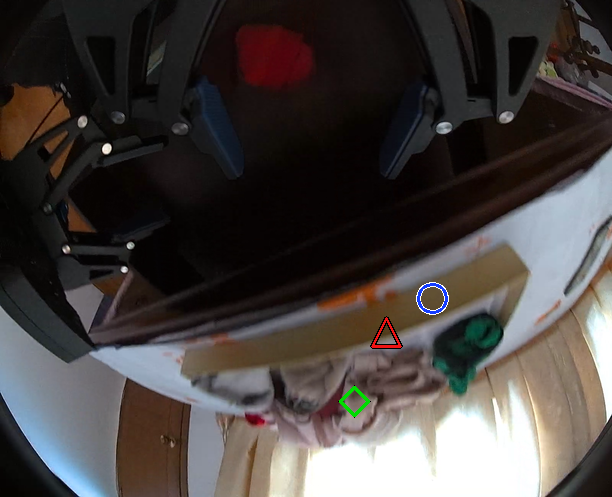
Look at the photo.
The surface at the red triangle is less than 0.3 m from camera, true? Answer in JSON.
{"answer": true}
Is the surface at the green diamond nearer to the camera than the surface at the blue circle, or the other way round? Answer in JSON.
{"answer": "surface at the blue circle"}
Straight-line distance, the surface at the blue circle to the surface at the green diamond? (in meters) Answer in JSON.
{"answer_m": 0.110}
